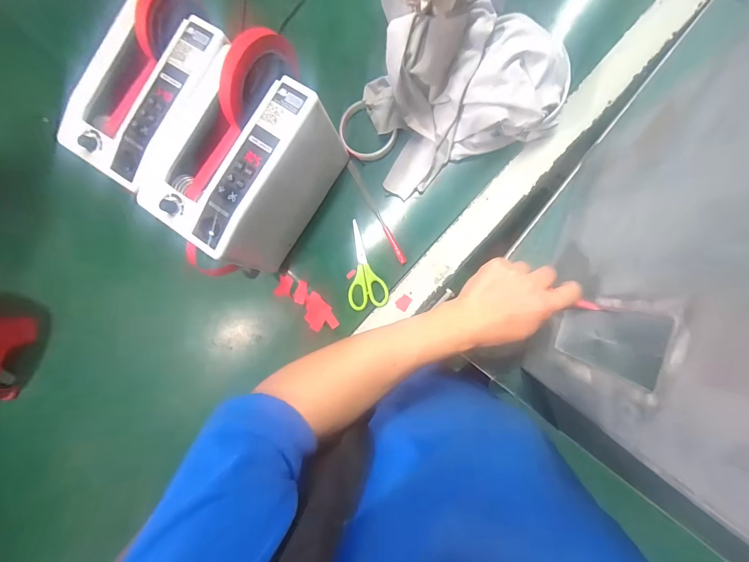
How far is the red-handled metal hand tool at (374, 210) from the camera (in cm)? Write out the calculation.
Opposite edges: (348, 161), (405, 264)
True size across the line of sight ≈ 17.1 cm
Apparent size = sqrt((405 - 348)^2 + (264 - 161)^2) = 118 px
Focal length ≈ 320 px
Distance = focal length * true size / apparent size = 320 * 17.1 / 118 = 46.4 cm
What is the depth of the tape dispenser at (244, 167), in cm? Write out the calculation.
Opposite edges: (291, 45), (162, 223)
True size across the line of sight ≈ 27.8 cm
Apparent size = sqrt((291 - 162)^2 + (223 - 45)^2) = 220 px
Distance = focal length * true size / apparent size = 320 * 27.8 / 220 = 40.4 cm
